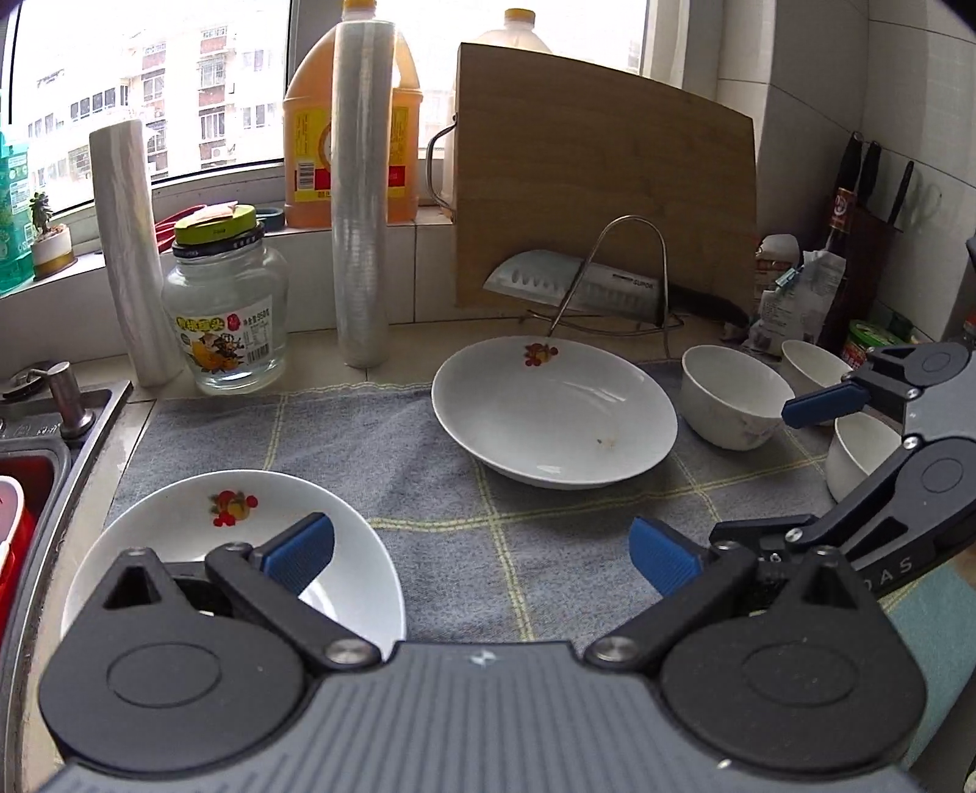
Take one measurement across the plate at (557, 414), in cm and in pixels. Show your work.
Physical size ≈ 17.8 cm
Edge pixels: (432, 401), (676, 425)
Apparent size = √((676 − 432)² + (425 − 401)²) = 245 px
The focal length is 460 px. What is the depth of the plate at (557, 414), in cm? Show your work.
Distance = focal length × physical size / apparent size = 460 × 17.8 / 245 = 33.4 cm
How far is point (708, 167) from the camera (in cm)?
40.0
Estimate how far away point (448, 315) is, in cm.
49.1
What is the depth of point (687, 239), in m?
0.418
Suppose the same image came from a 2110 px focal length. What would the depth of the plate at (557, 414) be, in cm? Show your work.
Distance = focal length × physical size / apparent size = 2110 × 17.8 / 245 = 153.3 cm
